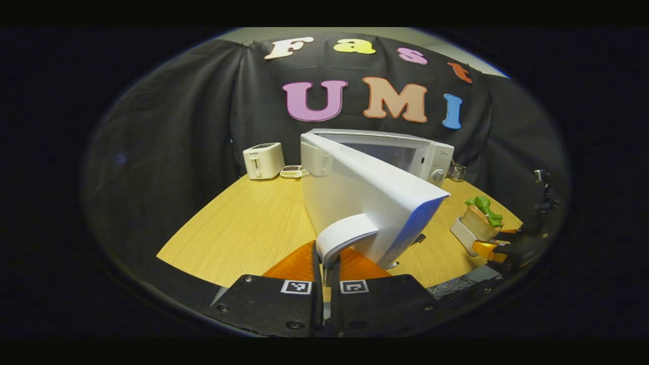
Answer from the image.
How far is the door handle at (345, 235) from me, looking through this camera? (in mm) 107 mm.
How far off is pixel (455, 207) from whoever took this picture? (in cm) 41.5 cm.
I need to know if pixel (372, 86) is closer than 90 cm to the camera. Yes.
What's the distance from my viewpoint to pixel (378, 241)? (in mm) 102 mm.
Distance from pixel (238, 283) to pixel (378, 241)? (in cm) 9.4 cm.
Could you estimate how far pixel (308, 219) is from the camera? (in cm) 39.1 cm.
